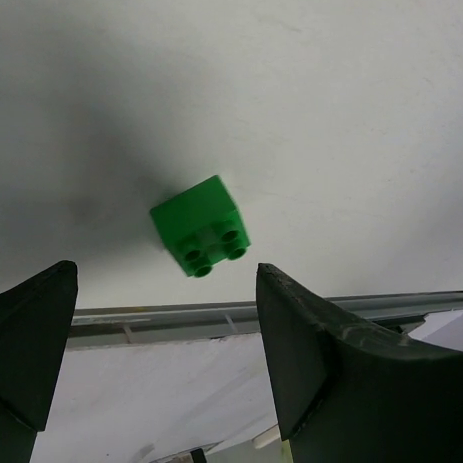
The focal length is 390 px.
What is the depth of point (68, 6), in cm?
9.1
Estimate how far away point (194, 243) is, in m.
0.15
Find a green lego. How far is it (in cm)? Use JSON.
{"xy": [201, 226], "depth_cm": 15.0}
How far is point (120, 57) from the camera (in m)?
0.10
